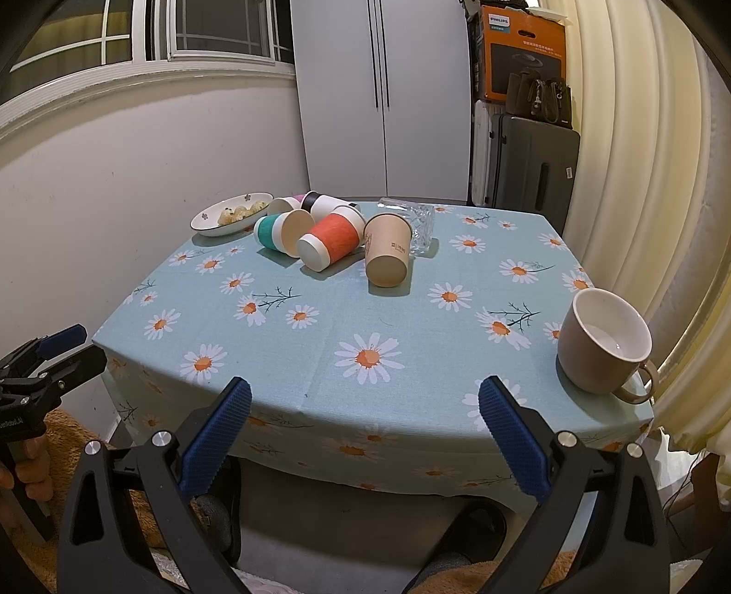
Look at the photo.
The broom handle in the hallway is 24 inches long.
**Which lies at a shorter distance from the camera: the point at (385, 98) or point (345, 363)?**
Point (345, 363), by the look of it.

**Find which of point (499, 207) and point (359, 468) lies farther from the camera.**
Point (499, 207).

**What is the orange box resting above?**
A dark grey suitcase

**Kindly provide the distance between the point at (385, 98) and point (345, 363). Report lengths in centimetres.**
Estimated: 158.4 centimetres.

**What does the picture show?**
A table with a daisy-print cloth holds several paper cups, a clear plastic-looking item, a plate of food and a mug, with gripper jaws in the foreground.

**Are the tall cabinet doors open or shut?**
Shut

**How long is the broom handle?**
The broom handle is 24 inches long.

